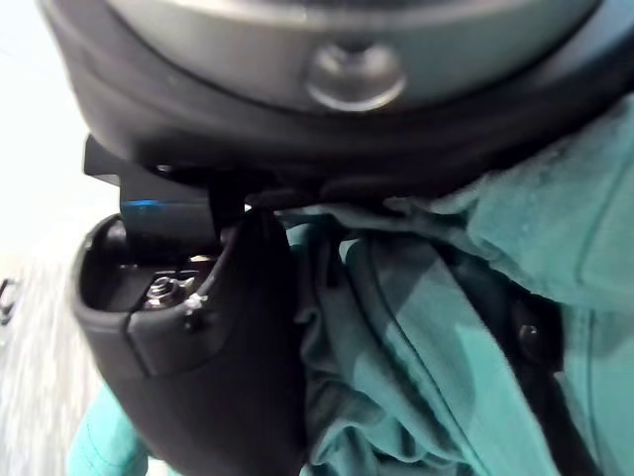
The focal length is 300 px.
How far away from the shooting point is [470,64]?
0.151ft

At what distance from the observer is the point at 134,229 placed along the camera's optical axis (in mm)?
63

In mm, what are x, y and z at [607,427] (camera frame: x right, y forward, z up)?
(59, 60, -38)

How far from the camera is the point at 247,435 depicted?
0.069 meters

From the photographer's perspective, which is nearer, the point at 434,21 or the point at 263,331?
the point at 434,21

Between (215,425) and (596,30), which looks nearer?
(596,30)

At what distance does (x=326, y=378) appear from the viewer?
0.269ft

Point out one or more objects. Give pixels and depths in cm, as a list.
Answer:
- teal garment [446, 328]: 6.9 cm

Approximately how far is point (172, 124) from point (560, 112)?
68mm

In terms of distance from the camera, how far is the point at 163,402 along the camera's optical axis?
5.8 centimetres

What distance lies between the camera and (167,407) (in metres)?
0.059

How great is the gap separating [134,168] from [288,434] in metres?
0.075

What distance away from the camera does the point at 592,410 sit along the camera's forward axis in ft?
0.199

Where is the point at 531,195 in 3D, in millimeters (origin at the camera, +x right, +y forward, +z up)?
(40, 57, 9)

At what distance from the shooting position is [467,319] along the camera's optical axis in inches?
2.64

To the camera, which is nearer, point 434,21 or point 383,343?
point 434,21

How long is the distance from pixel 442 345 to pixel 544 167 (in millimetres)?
43

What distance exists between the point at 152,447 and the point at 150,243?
45 mm
